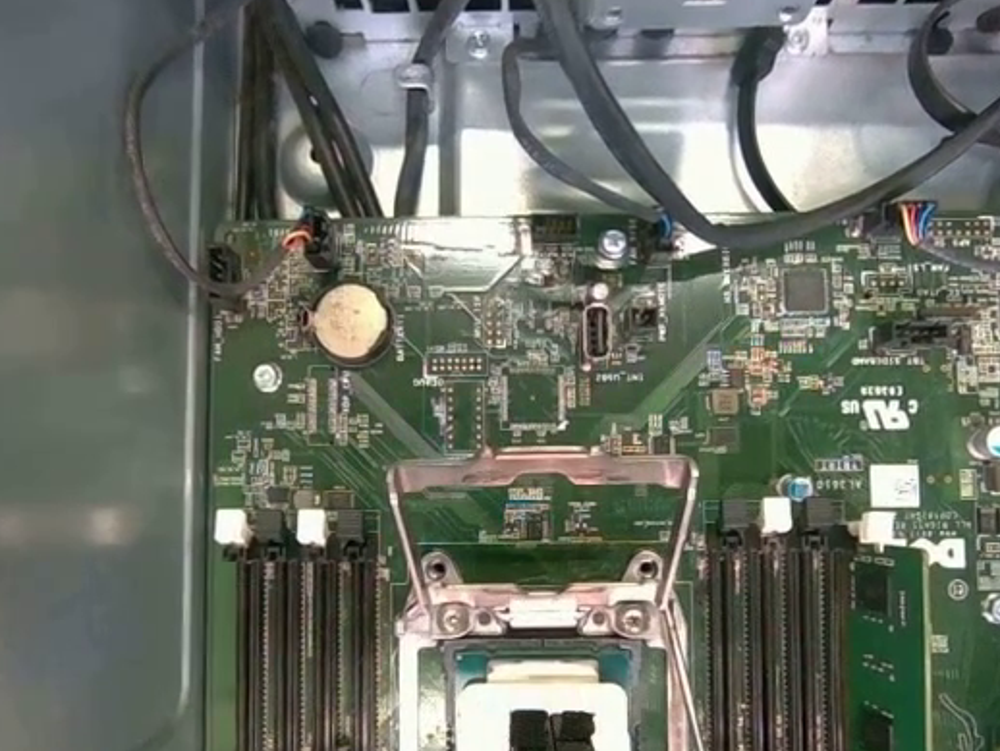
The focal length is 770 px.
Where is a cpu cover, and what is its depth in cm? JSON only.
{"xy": [543, 481], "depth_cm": 20.5}
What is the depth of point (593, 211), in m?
0.220
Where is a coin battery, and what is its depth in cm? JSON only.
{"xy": [354, 321], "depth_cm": 20.3}
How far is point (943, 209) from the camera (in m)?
0.221
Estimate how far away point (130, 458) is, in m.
0.173
